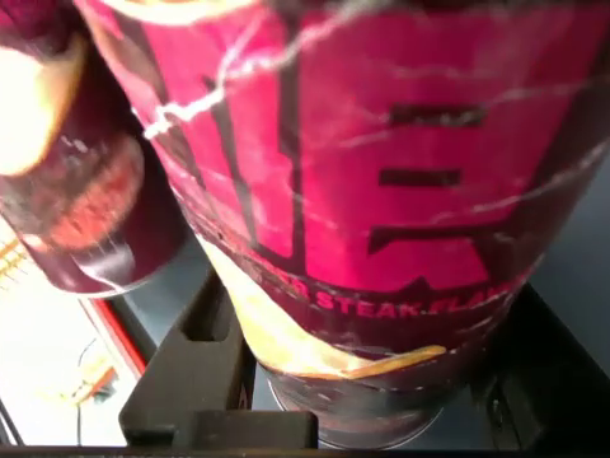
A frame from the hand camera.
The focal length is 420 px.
Let me know the depth of point (600,257). (Unit: centimeters)
=> about 20.7 cm
Let me know the depth of point (577,262). (Unit: centimeters)
=> about 20.9 cm
Let me know the depth of point (120,331). (Unit: centimeters)
=> about 22.3 cm
Let me know the depth of point (74,275). (Unit: centimeters)
=> about 15.9 cm
Let me know the depth of point (585,214). (Unit: centimeters)
=> about 22.1 cm
Let me know the depth of point (101,283). (Unit: centimeters)
=> about 16.2 cm
Estimate the camera's range to point (136,314). (Unit: centimeters)
=> about 22.6 cm
what is distance between point (74,275) and point (585,214)
(Unit: centimeters)
=> about 25.0 cm
